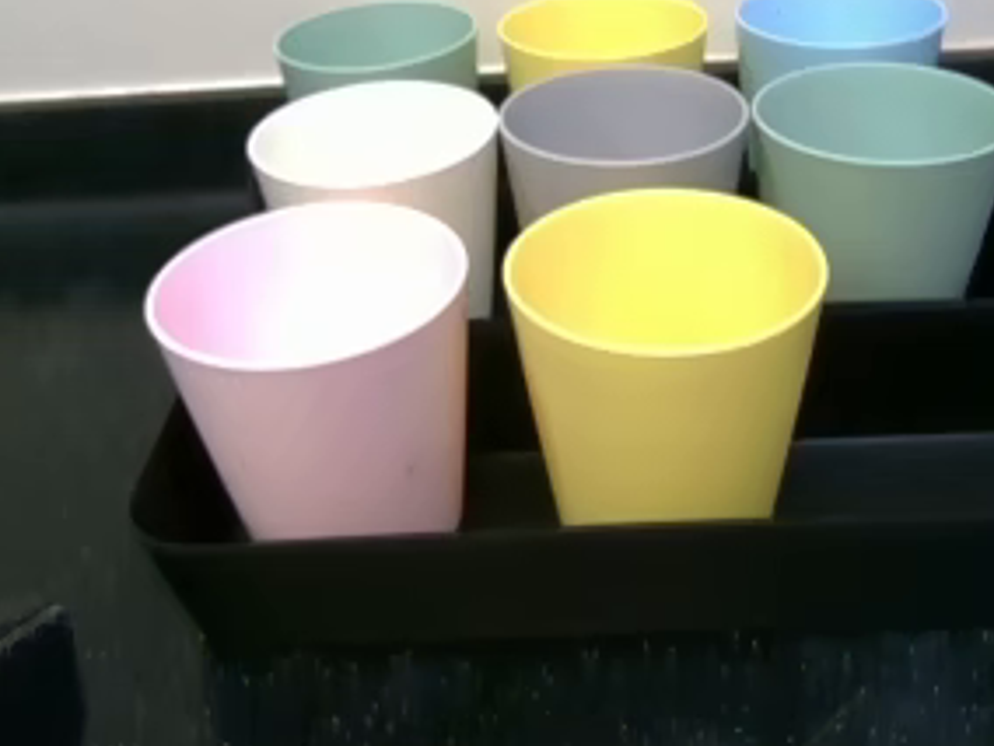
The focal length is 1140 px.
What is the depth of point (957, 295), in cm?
34.7
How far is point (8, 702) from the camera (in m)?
0.086
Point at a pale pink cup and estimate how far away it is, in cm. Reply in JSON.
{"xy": [306, 306], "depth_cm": 30.3}
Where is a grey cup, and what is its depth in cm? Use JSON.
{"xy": [624, 127], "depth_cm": 37.3}
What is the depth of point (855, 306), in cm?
32.1
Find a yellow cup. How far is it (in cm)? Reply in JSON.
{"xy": [663, 281], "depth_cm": 30.3}
